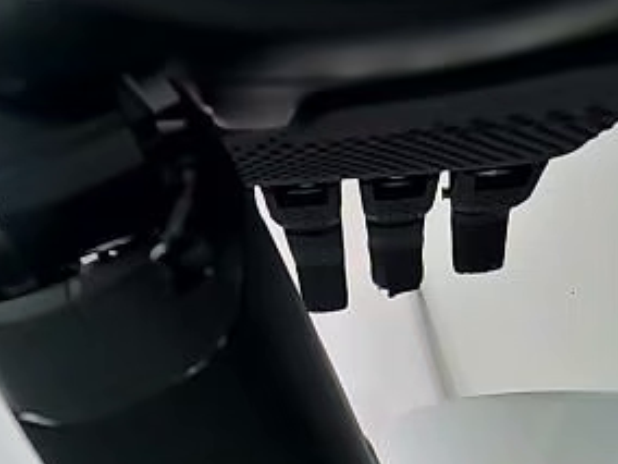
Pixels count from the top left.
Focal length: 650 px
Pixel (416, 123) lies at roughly 6.4cm from the camera.
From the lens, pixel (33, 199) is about 5.4cm away.
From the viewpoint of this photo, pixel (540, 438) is 13.3cm away.
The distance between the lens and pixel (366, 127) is 6.5cm.
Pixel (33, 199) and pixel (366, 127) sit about 3.1cm from each other.
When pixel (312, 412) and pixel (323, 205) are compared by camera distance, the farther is pixel (323, 205).
